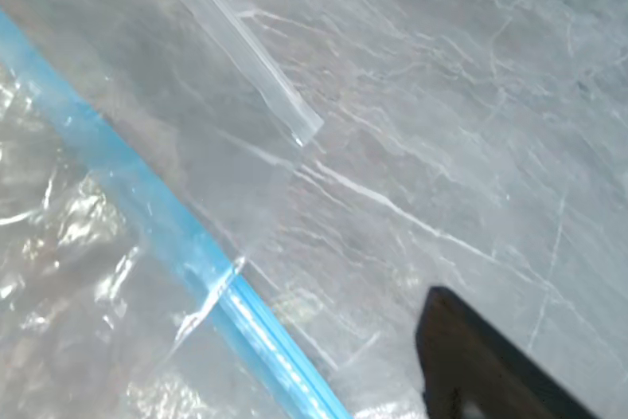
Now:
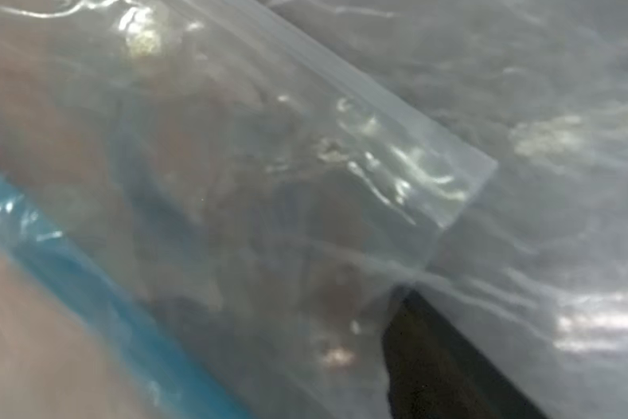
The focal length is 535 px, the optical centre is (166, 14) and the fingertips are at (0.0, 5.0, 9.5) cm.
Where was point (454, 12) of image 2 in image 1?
[309, 42]
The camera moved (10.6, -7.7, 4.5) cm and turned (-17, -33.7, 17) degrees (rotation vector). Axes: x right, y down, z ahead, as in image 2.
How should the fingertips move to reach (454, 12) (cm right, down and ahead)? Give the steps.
Same point in image 1: (309, 42)
Lens distortion: small
Corrected for the turn = (309, 42) rotated by (17, 33.7, -17) degrees = (767, -282)
Shift in x = 767 - 454 = 313 px
Pixels from centre = 767 - 166 = 601 px
Depth = (focal length * move right - pixels from centre * move ahead) / shift = (535 * 10.6 - 601 * 4.5) / 313 = (5671 - 2704.5) / 313 = 2966.5 / 313 = 9.5 cm
Right of the camera = (x - centre x) * depth / focal length = (454 - 166) * 9.5 / 535 = 5.1 cm
Down from the camera = (y - centre y) * depth / focal length = (12 - 14) * 9.5 / 535 = 0.0 cm
Offset = (right, down, depth) - fingertips = (5.1, 0.0, 9.5) - (0.0, 5.0, 9.5) = (5.1, -5.0, 0.0) cm
Would the fingertips close on that exact spot? no
